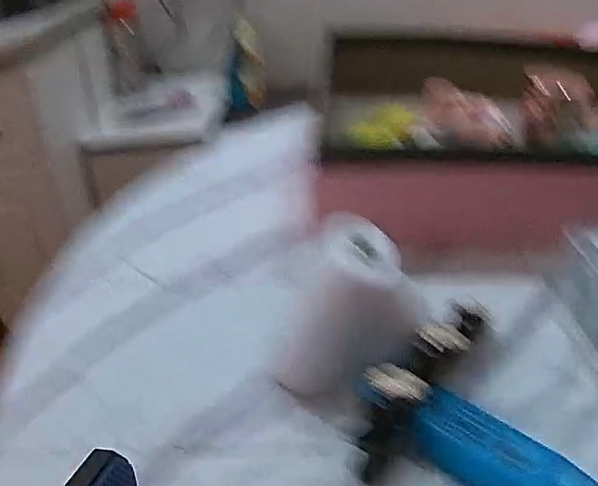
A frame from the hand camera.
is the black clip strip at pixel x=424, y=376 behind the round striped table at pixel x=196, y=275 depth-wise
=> no
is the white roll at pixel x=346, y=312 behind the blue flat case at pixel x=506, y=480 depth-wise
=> yes
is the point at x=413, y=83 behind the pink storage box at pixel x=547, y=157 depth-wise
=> yes
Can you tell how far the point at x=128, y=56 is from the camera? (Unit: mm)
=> about 1283 mm
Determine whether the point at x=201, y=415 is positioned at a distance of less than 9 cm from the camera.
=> no
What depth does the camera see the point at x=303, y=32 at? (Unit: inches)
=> about 53.5 in
